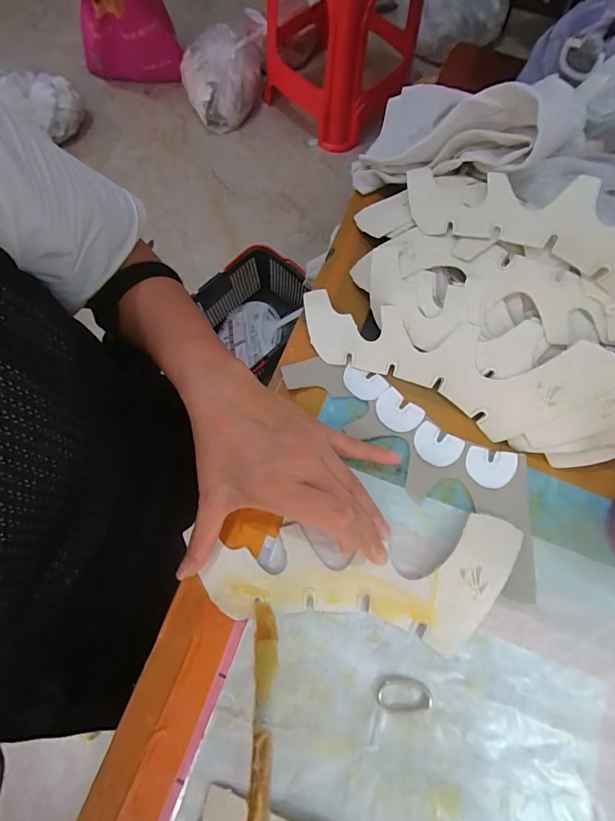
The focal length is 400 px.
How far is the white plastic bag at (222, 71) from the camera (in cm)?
127.9
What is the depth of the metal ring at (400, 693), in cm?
25.6
